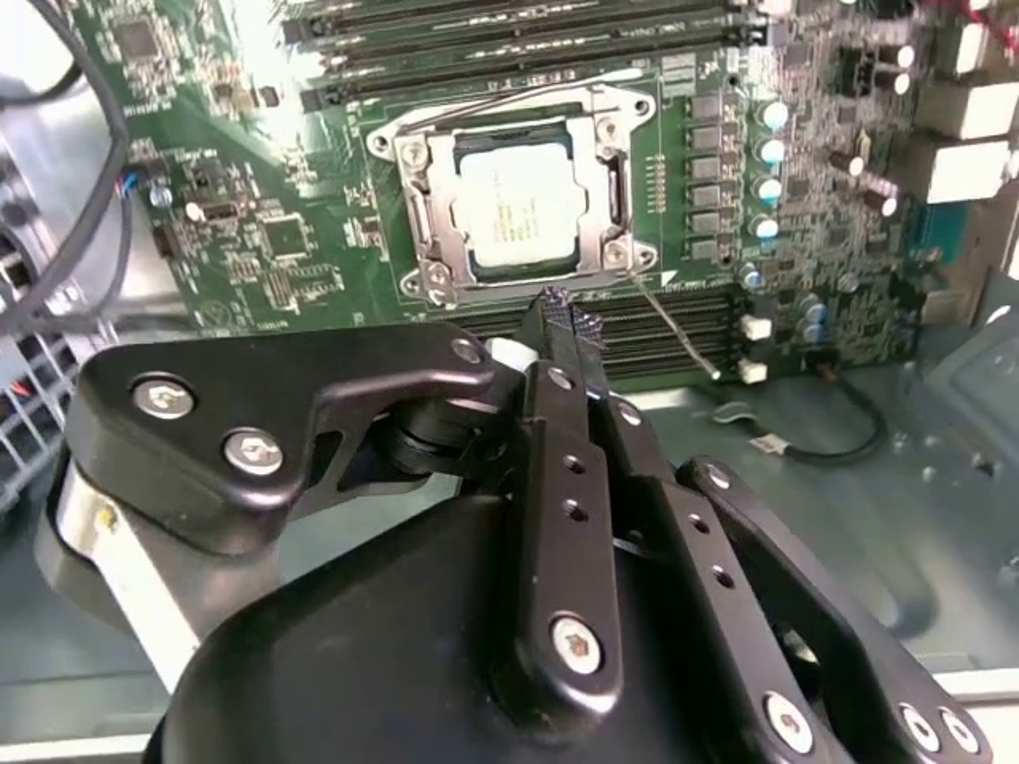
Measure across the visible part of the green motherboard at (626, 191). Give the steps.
True span ≈ 28.2 cm
Opposite edges: (140, 191), (894, 191)
Apparent span = 894 - 140 = 754 px
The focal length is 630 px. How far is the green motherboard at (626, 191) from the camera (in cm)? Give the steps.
Distance from the camera = focal length * true span / apparent span = 630 * 28.2 / 754 = 23.6 cm
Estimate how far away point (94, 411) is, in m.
0.07
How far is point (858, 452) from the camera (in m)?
0.23
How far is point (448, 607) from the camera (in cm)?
6.8
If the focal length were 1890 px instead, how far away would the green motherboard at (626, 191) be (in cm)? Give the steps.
Distance from the camera = focal length * true span / apparent span = 1890 * 28.2 / 754 = 70.7 cm
